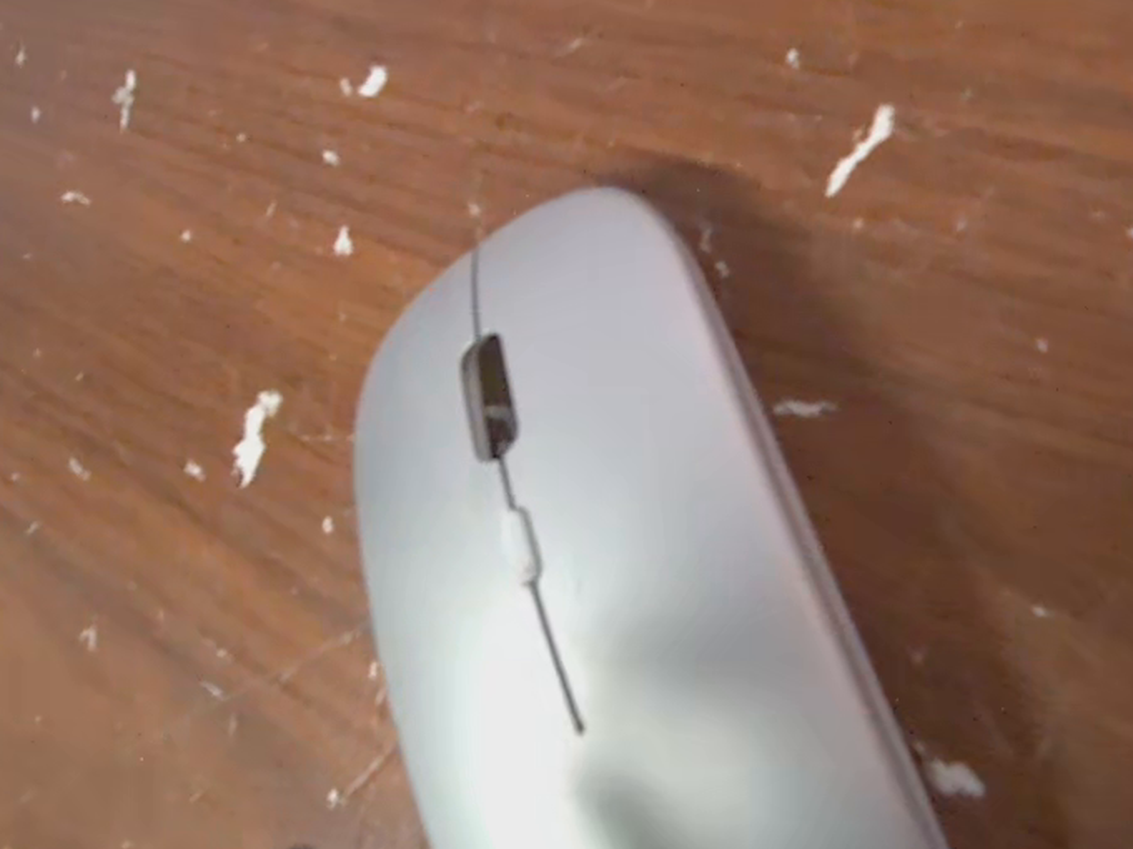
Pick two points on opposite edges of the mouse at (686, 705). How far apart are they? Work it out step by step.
Real size ~ 5.3 cm
Endpoints: (420, 819), (856, 633)
Size in pixels = sqrt((856 - 420)**2 + (819 - 633)**2) = 474 px
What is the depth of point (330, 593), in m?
0.171
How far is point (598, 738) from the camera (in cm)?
11.8
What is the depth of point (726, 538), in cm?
12.1
